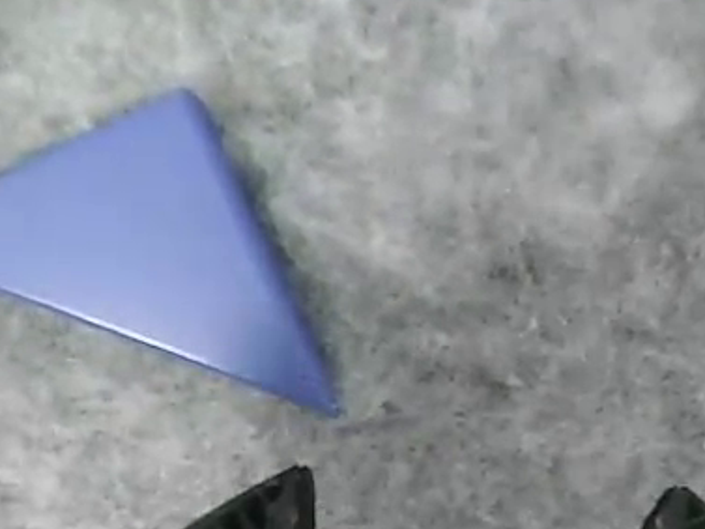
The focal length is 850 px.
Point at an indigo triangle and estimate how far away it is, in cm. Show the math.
Pixel: (118, 249)
Edge pixels: (106, 330), (193, 95)
Size in the image = sqrt((193 - 106)^2 + (330 - 95)^2) = 251 px
Real size ≈ 3.4 cm
Depth = focal length * real size / size in the image = 850 * 3.4 / 251 = 11.5 cm
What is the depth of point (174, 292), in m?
0.118
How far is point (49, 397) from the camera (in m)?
0.128
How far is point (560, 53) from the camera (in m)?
0.121
